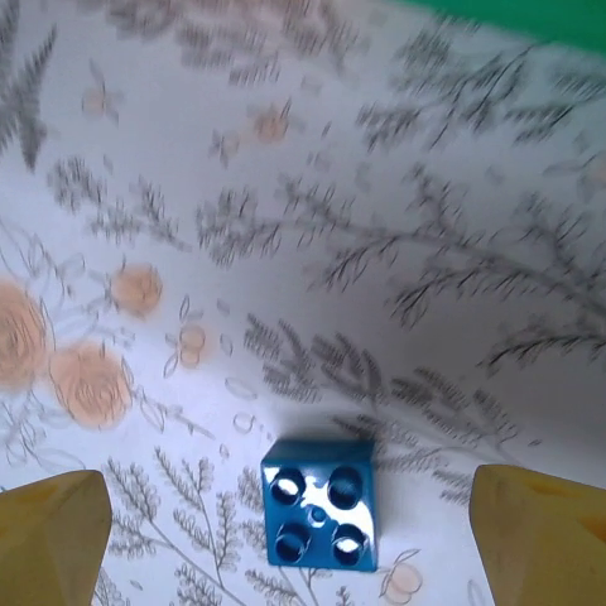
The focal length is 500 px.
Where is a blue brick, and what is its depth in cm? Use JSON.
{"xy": [318, 480], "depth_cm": 13.7}
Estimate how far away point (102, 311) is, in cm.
17.1
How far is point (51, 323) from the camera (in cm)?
17.5
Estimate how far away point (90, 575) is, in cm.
8.6
